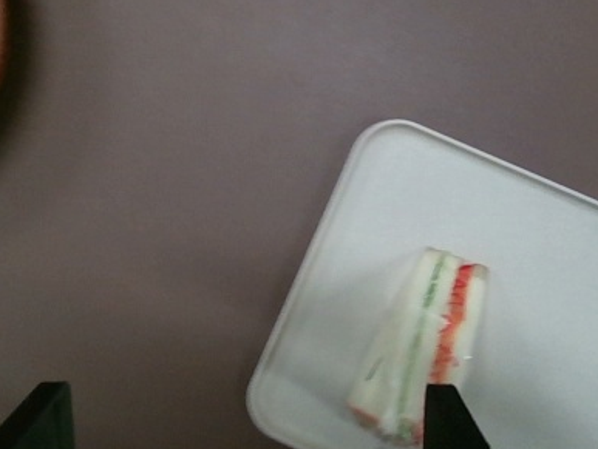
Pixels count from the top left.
1. What distance is the surface at column 203, row 37 from the camera at (mm)?
455 millimeters
2. What distance is the surface at column 421, row 346 from the camera at (mm)?
397 millimeters
3. What distance is the surface at column 105, row 301 from the camera at (mm)?
488 millimeters
